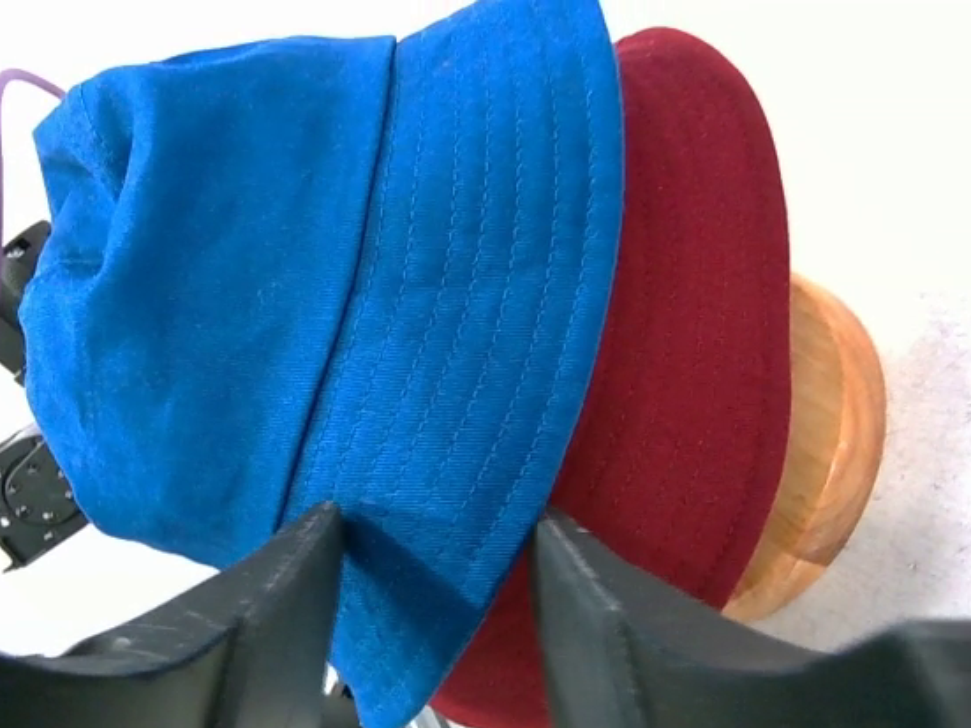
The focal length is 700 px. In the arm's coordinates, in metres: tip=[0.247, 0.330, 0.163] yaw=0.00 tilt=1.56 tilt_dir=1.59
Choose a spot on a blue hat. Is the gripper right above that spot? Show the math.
Blue hat: at (323, 281)
Where the gripper would land: (421, 507)
Error right in the image ≈ 0.014 m, after correcting for the viewing angle (in raw pixels, the point is left of the landing spot)
Error up in the image ≈ 0.041 m
Image right, in the arm's axes = (cos(yaw), sin(yaw)) = (cos(0.00), sin(0.00)) = (1.000, 0.000)
Image up, in the arm's axes = (-sin(yaw), cos(yaw)) = (0.000, 1.000)
Move = error right × image right + error up × image up = 0.014 × (1.000, 0.000) + 0.041 × (0.000, 1.000) = (0.014, 0.041) m
Target = tip + move = (0.247, 0.330) + (0.014, 0.041) = (0.261, 0.371) m
Distance to move = √(0.014² + 0.041²) = 0.043 m
Lined up (within 0.02 m)? 0.043 ≥ 0.02, so no
